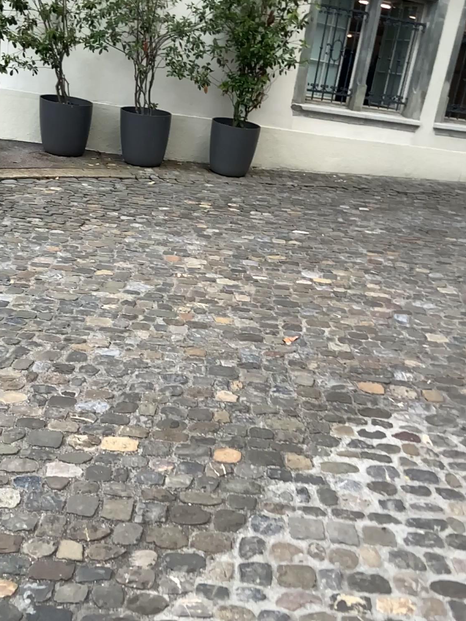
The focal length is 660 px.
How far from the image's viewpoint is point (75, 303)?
340 cm

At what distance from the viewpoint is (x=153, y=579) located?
1763 mm

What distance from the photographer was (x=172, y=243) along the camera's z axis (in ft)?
14.8

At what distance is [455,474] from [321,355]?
0.94m

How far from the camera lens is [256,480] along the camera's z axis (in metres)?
2.21

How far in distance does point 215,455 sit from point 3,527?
0.74 meters

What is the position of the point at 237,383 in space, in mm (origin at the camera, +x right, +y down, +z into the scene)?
(18, 312, 2824)

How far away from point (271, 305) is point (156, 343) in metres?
0.84

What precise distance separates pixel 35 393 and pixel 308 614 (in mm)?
1357

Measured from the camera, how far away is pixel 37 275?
3.69 m

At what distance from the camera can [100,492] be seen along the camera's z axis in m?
2.06

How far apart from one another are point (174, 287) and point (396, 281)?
1.54 metres

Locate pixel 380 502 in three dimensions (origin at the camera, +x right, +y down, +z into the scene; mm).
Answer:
(482, 625, 2185)

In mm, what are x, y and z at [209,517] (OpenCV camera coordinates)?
(-72, 625, 2018)

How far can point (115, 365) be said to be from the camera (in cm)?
285

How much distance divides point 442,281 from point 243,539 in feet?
10.00

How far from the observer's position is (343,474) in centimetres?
230

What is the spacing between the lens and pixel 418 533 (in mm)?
2065
